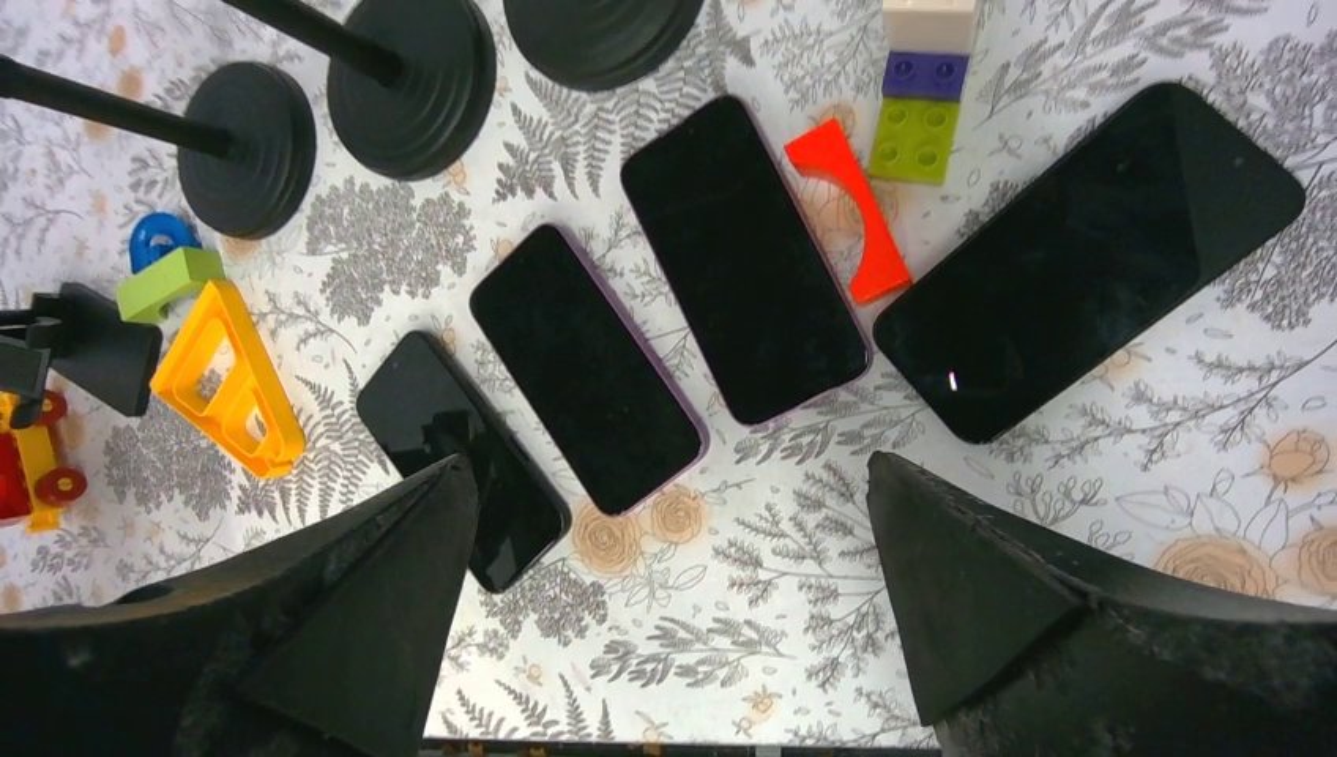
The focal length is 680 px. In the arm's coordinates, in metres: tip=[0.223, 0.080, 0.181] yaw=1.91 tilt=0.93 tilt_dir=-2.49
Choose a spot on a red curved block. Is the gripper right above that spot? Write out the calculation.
Red curved block: pixel (866, 210)
Where the gripper would land: (821, 421)
Offset right in the picture ≈ 0.024 m
Offset up in the picture ≈ 0.088 m
Picture right, in the arm's axes = (cos(yaw), sin(yaw)) = (cos(1.91), sin(1.91)) = (-0.333, 0.943)
Picture up, in the arm's axes = (-sin(yaw), cos(yaw)) = (-0.943, -0.333)
Move = offset right × picture right + offset up × picture up = 0.024 × (-0.333, 0.943) + 0.088 × (-0.943, -0.333) = (-0.091, -0.007) m
Goal = tip + move = (0.223, 0.080) + (-0.091, -0.007) = (0.132, 0.073) m
Distance to move = √((-0.091)² + (-0.007)²) = 0.091 m
Lined up (within 0.02 m)? 0.091 ≥ 0.02, so no
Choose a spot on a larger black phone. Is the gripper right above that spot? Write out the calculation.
Larger black phone: pixel (1088, 261)
Where the gripper would land: (821, 421)
Offset right in the picture ≈ 0.106 m
Offset up in the picture ≈ 0.066 m
Picture right, in the arm's axes = (cos(yaw), sin(yaw)) = (cos(1.91), sin(1.91)) = (-0.333, 0.943)
Picture up, in the arm's axes = (-sin(yaw), cos(yaw)) = (-0.943, -0.333)
Move = offset right × picture right + offset up × picture up = 0.106 × (-0.333, 0.943) + 0.066 × (-0.943, -0.333) = (-0.098, 0.078) m
Goal = tip + move = (0.223, 0.080) + (-0.098, 0.078) = (0.125, 0.158) m
Distance to move = √((-0.098)² + 0.078²) = 0.125 m
Lined up (within 0.02 m)? 0.125 ≥ 0.02, so no
